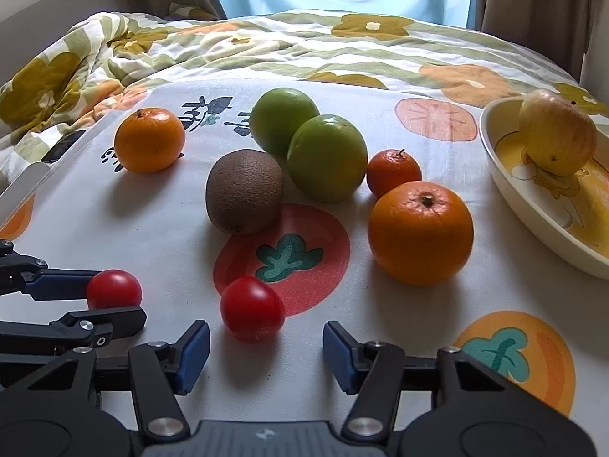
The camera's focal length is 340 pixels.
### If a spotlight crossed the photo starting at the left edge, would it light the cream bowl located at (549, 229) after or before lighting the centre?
after

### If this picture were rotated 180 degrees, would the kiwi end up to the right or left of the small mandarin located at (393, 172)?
right

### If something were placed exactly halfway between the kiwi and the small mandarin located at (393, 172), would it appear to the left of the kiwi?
no

